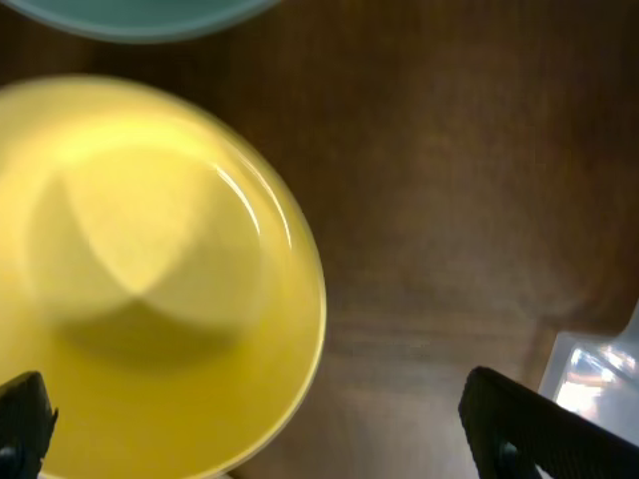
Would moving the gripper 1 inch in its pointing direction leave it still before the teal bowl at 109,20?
Yep.
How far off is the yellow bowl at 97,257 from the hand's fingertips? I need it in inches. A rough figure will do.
4 inches.
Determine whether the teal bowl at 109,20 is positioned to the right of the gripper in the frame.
Nope.
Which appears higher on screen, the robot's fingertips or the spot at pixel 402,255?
The spot at pixel 402,255 is higher in the picture.
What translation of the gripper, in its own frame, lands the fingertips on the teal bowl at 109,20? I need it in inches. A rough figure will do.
1 inch left, then 3 inches up, then 2 inches forward.
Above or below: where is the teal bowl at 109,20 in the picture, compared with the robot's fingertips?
The teal bowl at 109,20 appears above the robot's fingertips in the picture.
